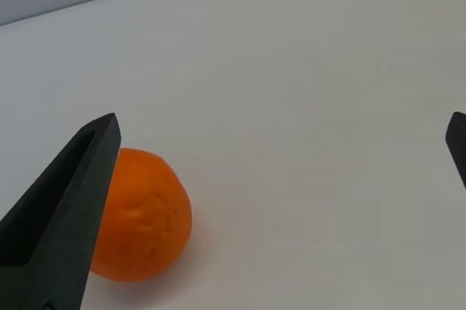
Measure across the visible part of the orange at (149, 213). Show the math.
Real span ≈ 7.1 cm
Edge pixels: (133, 282), (162, 158)
Span in pixels = √((162 − 133)² + (282 − 158)²) = 127 px
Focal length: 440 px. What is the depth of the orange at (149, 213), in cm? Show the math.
Depth = focal length × real span / span in pixels = 440 × 7.1 / 127 = 24.6 cm
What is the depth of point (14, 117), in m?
0.434
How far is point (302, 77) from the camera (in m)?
0.396
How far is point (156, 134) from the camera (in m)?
0.378
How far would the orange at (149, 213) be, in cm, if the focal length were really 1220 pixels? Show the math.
Depth = focal length × real span / span in pixels = 1220 × 7.1 / 127 = 68.2 cm
